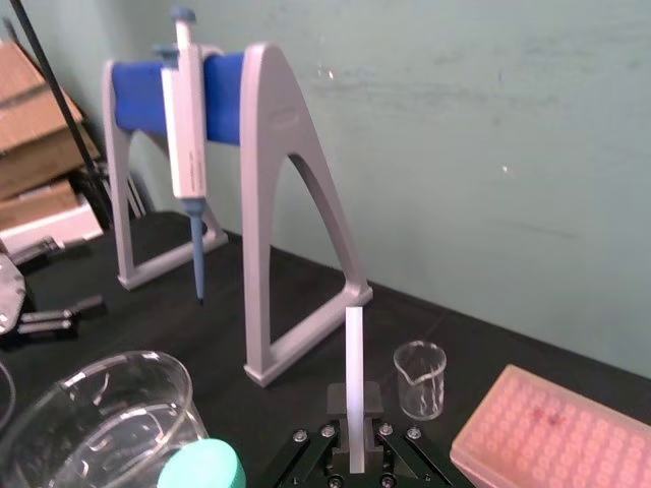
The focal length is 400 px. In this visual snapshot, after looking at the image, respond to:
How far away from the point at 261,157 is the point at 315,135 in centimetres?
5.7

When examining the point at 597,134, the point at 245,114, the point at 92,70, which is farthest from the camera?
the point at 92,70

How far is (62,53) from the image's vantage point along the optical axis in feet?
4.791

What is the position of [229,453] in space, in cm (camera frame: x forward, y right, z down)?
(17.6, -4.4, 9.0)

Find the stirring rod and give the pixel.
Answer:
[355, 356]

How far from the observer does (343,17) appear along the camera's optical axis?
64.2 centimetres

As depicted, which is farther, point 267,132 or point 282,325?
point 282,325

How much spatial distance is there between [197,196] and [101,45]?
1.222 meters

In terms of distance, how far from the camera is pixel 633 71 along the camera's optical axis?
439 mm

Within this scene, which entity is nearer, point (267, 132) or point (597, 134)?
point (267, 132)

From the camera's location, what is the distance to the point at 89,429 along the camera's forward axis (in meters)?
0.244

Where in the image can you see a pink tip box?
[549,432]

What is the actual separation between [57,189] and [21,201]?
115 millimetres

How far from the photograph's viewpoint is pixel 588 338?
2.038ft

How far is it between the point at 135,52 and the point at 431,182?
0.951m

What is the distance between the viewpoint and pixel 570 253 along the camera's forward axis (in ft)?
1.897

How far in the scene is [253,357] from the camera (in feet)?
1.179

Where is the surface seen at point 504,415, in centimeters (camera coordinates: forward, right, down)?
(25.3, 11.1, 10.5)

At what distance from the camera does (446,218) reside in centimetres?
69.2
